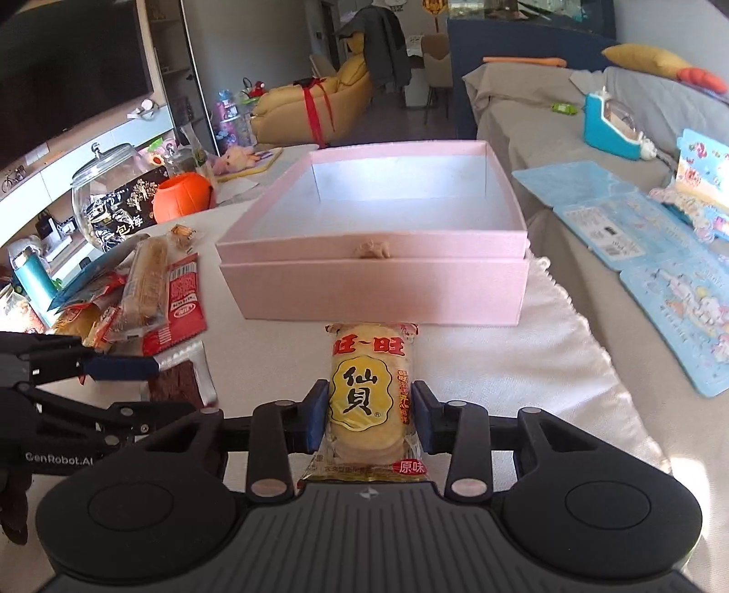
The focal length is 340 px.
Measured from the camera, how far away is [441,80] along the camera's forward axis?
2.425 metres

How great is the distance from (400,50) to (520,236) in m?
1.875

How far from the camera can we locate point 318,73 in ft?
10.924

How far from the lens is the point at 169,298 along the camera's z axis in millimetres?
271

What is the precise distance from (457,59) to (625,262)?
1574mm

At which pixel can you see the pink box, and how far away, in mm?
[374,283], 200 mm

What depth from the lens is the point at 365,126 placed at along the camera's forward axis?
289.5 centimetres

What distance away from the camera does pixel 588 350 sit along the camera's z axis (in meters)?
0.172

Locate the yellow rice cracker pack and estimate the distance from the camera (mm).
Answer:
(369, 402), 126 mm

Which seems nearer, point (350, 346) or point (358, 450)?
point (358, 450)

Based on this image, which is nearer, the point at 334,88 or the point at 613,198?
the point at 613,198

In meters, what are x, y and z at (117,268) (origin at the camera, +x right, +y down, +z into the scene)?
(-0.287, -0.045, 0.307)

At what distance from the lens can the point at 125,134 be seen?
1549mm

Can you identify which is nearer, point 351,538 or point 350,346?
point 351,538

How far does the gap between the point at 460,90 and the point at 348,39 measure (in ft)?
2.286

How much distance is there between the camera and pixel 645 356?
253mm

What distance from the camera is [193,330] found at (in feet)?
0.788

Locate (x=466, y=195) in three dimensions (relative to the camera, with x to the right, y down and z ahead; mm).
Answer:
(104, -120, 342)

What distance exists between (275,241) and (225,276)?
5.3cm
